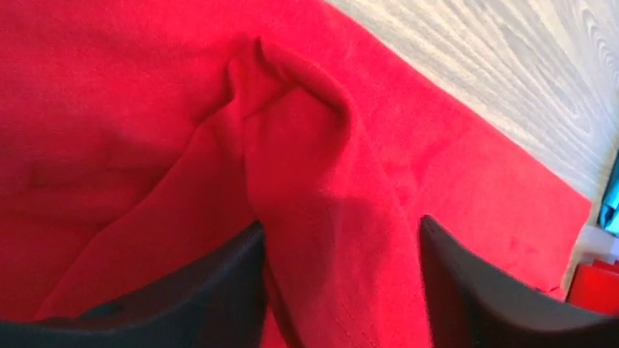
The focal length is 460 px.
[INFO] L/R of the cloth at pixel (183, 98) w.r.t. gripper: Left
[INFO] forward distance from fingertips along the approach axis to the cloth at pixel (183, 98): 2.4cm
